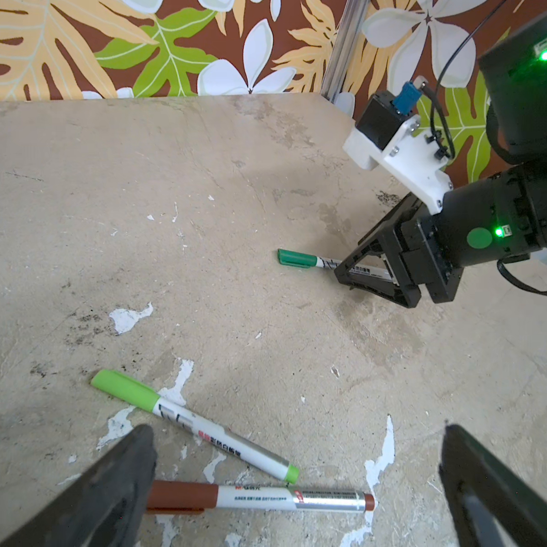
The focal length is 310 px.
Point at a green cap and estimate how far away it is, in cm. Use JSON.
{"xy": [122, 386], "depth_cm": 19.6}
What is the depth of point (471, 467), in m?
0.079
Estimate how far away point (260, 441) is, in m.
0.209
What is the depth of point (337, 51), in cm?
67.7
